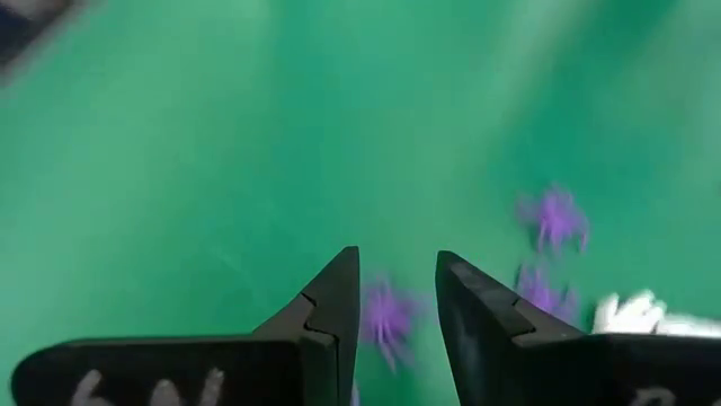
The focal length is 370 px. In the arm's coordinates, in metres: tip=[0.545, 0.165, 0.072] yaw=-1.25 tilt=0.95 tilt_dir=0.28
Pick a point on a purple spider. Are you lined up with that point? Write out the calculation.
Purple spider: at (386, 316)
Going straight down, the gripper lands at: (382, 308)
Gap right in the image ≈ 0.002 m
Gap up in the image ≈ -0.003 m
Image right, in the arm's axes = (cos(yaw), sin(yaw)) = (cos(-1.25), sin(-1.25)) = (0.315, -0.949)
Image up, in the arm's axes = (-sin(yaw), cos(yaw)) = (0.949, 0.315)
Move = gap right · image right + gap up · image up = 0.002 · (0.315, -0.949) + (-0.003) · (0.949, 0.315) = (-0.002, -0.003) m
Goal = tip + move = (0.545, 0.165) + (-0.002, -0.003) = (0.543, 0.162) m
Distance to move = √((-0.002)² + (-0.003)²) = 0.004 m
Lined up (within 0.02 m)? 0.004 < 0.02, so yes
